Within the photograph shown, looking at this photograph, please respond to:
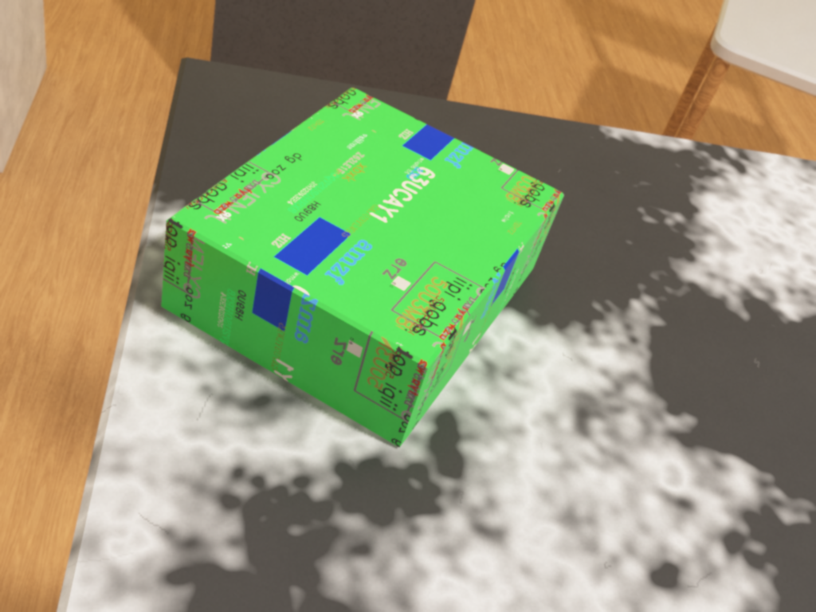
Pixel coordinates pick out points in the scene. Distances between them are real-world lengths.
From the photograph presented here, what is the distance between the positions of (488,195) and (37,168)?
5.171ft

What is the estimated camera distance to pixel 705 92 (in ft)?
5.312

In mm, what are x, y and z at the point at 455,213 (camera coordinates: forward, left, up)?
(234, -12, 23)

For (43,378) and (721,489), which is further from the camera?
(43,378)

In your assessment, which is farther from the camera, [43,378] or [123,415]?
[43,378]

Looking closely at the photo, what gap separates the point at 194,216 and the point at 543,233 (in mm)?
96

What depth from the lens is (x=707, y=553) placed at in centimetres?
21.3

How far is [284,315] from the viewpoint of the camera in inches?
8.20

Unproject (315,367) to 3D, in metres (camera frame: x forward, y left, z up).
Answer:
(0.213, 0.021, -0.014)

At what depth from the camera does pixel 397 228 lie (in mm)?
225

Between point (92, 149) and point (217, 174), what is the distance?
156.3 cm

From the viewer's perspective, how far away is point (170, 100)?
1.884 metres

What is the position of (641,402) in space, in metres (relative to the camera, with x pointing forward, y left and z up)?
(0.244, -0.061, -0.025)

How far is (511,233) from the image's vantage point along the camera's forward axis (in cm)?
23.4

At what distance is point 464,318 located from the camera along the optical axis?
0.683ft

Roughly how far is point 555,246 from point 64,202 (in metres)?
1.475

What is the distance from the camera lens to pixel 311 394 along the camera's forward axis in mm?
219

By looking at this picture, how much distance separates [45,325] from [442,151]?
127.8 centimetres

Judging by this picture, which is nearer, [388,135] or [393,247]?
[393,247]

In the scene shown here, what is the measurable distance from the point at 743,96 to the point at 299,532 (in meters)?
2.534

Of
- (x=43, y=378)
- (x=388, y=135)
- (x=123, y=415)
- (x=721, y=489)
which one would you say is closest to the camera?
(x=123, y=415)

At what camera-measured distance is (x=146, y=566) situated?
0.594 ft

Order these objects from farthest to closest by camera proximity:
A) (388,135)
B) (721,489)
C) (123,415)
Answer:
1. (388,135)
2. (721,489)
3. (123,415)
